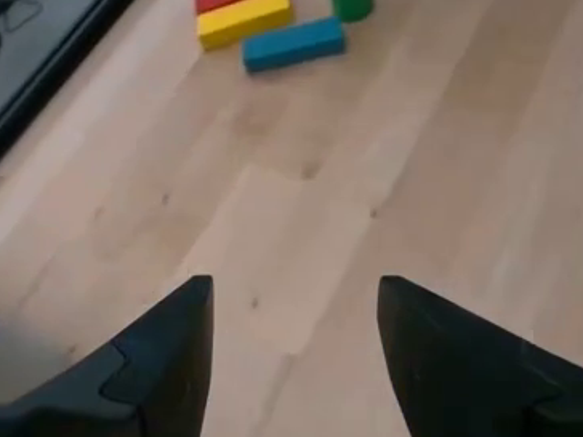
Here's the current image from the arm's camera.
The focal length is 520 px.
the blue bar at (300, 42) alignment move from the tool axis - Right: 0.029 m and up: 0.044 m
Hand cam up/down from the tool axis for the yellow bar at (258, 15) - Up
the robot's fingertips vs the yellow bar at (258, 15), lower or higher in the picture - Lower
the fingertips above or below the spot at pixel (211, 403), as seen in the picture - Above
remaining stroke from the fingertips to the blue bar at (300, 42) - 0.288 m
